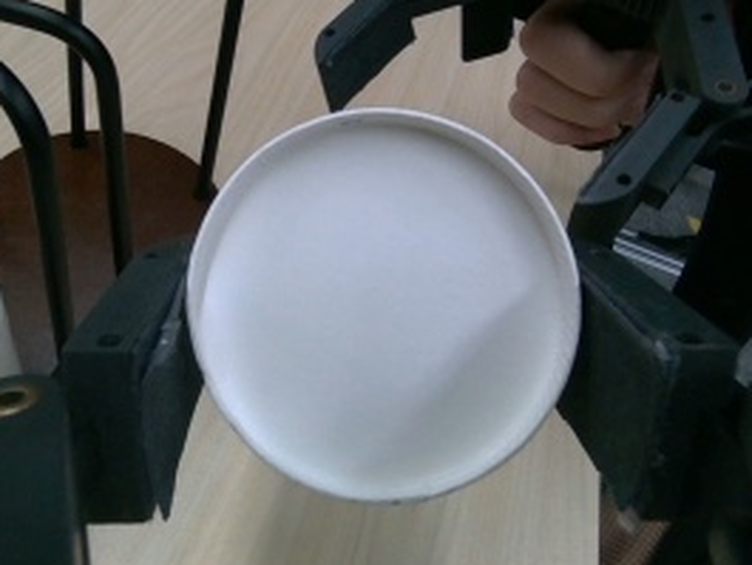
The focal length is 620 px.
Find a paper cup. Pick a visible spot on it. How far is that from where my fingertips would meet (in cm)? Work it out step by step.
Where the fingertips would meet: at (365, 282), depth ≈ 11.4 cm
Paper cup: at (384, 282), depth ≈ 8.3 cm
Ahead = object depth − fingertip depth = 8.3 − 11.4 = -3.1 cm
Right of the fingertips ≈ 0.0 cm
Down from the fingertips ≈ -0.2 cm
Total distance = √(ahead² + right² + down²) = √((-3.1)² + 0.0² + (-0.2)²) = 3.1 cm
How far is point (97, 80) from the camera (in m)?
0.162
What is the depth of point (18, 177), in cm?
26.6
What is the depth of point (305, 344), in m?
0.083
